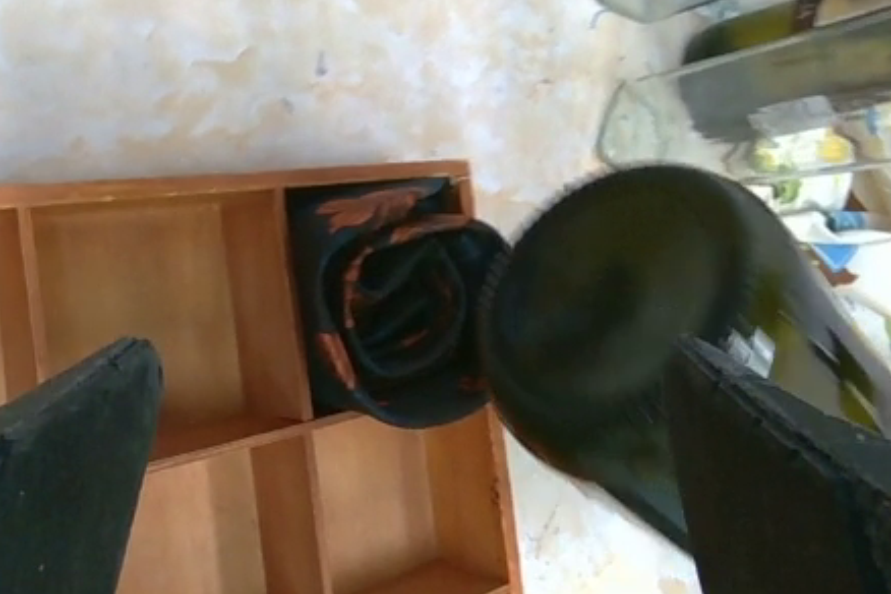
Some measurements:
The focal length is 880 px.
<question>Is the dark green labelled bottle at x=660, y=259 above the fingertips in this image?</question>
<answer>yes</answer>
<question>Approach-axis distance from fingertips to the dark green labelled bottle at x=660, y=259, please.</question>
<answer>around 3.3 cm</answer>
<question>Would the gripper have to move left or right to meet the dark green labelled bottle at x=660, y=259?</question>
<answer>right</answer>
